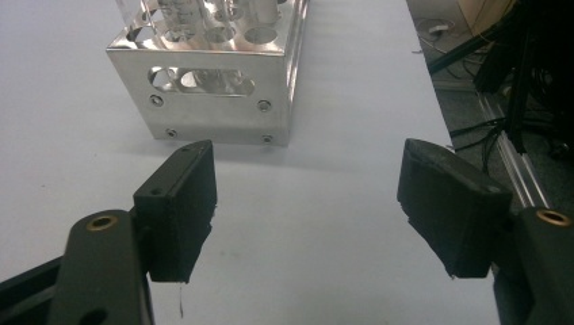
Q1. The metal rack near (217,88) from the surface at (486,142), distance? Reply in plain English.
A1. The segment joining the metal rack near (217,88) and the surface at (486,142) has a length of 127 cm.

Q2. The surface at (175,184) from the surface at (343,226), distance? Reply in plain English.
A2. The segment joining the surface at (175,184) and the surface at (343,226) has a length of 12 cm.

Q3. The surface at (387,76) from the surface at (107,79), distance? Reply in plain English.
A3. The segment joining the surface at (387,76) and the surface at (107,79) has a length of 26 cm.

Q4. The surface at (366,312) from the surface at (501,229), distance? Reply in plain English.
A4. The segment joining the surface at (366,312) and the surface at (501,229) has a length of 9 cm.

Q5. Depth-wise, which is further back, the metal rack near (217,88) or the surface at (501,229)? Reply in plain English.
A5. Between the surface at (501,229) and the metal rack near (217,88), the one that lies farther from the camera is the metal rack near (217,88).

Q6. Which is further into the scene, the surface at (107,79) or the surface at (175,184)? Reply in plain English.
A6. When the surface at (107,79) and the surface at (175,184) are compared by camera distance, the farther is the surface at (107,79).

